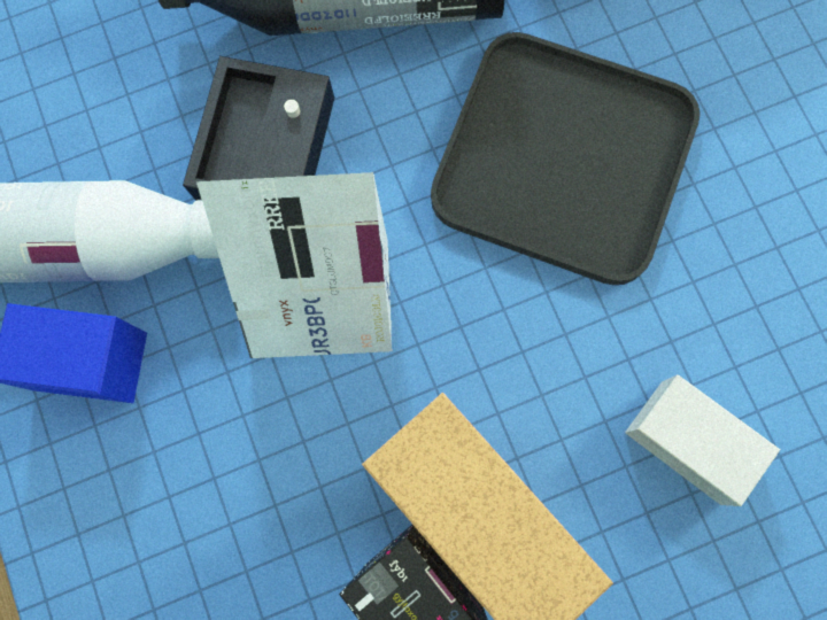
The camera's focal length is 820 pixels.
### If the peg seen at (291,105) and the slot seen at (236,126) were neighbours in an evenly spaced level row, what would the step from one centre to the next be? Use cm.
around 3.2 cm

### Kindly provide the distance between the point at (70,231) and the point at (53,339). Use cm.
around 5.4 cm

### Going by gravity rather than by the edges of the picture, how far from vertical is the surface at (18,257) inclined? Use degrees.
around 44°

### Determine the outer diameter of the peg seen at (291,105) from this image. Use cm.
around 0.7 cm

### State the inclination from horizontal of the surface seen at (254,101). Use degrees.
around 0°

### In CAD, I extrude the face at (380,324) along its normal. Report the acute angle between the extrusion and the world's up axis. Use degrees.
around 59°

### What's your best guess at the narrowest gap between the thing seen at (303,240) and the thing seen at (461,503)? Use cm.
around 4.7 cm

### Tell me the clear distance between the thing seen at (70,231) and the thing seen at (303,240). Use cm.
around 0.8 cm

